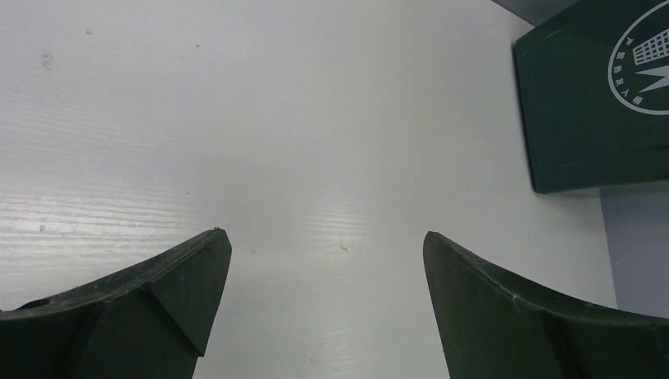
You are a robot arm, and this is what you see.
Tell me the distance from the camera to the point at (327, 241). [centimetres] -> The depth is 33.6 cm.
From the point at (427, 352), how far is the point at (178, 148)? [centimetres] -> Straight line: 31.8 cm.
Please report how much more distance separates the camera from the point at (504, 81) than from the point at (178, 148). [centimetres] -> By about 27.8 cm.
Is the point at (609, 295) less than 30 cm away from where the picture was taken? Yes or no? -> No.
